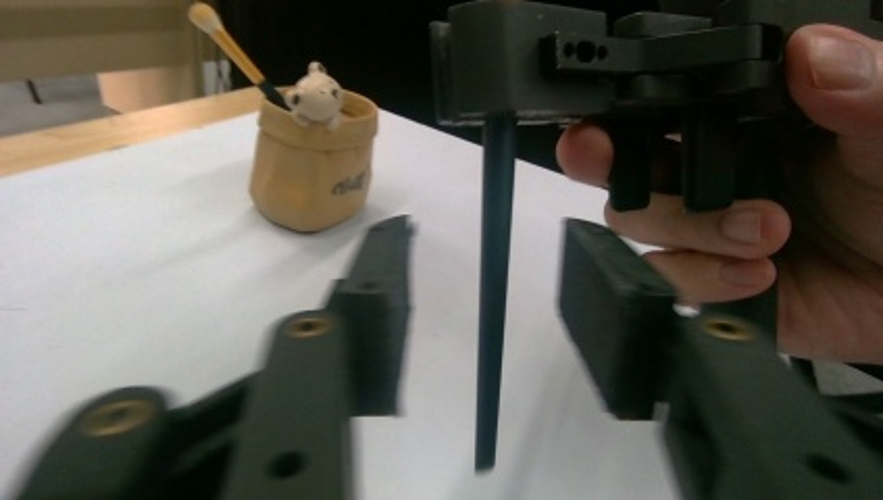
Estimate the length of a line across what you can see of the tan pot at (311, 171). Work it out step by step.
Physical span ≈ 7.2 cm
Edges: (256, 152), (370, 167)
Span in the image = sqrt((370 - 256)^2 + (167 - 152)^2) = 115 px
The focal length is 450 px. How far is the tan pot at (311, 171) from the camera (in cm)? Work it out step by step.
Distance = focal length * physical span / span in the image = 450 * 7.2 / 115 = 28.2 cm
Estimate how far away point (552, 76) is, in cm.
10.2
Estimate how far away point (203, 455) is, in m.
0.063
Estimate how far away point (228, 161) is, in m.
0.358
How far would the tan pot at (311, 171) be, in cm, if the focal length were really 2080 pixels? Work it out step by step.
Distance = focal length * physical span / span in the image = 2080 * 7.2 / 115 = 130.2 cm
